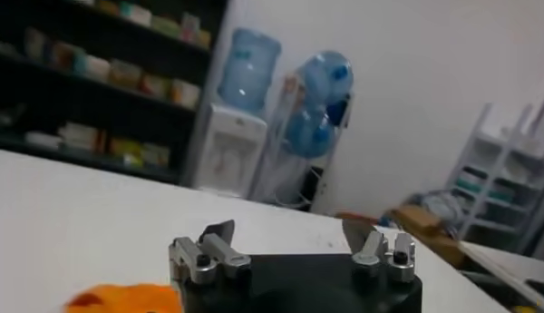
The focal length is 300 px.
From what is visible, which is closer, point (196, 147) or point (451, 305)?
point (451, 305)

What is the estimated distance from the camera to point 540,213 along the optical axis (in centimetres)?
251.0

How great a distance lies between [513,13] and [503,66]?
38.5 cm

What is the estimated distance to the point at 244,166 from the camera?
1602 mm

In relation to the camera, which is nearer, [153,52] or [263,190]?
[153,52]

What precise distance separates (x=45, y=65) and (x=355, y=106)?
1.764 metres

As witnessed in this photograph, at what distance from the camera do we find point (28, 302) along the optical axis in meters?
0.289

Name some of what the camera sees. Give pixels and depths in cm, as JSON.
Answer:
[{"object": "orange shirt", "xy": [122, 305], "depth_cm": 30.7}]

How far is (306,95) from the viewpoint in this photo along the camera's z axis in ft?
5.454

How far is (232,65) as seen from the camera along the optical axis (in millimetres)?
1521

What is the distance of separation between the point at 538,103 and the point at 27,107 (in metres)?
3.673

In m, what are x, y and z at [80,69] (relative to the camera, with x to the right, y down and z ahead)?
(-0.964, -0.437, 1.505)

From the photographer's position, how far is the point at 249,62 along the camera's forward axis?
1513mm

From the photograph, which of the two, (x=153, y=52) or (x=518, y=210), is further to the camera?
(x=518, y=210)

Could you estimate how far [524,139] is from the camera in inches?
95.79

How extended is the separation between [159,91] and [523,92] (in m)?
2.839

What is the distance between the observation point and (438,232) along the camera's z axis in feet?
6.975

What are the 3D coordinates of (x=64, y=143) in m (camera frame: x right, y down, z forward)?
(-1.049, -0.064, 1.518)
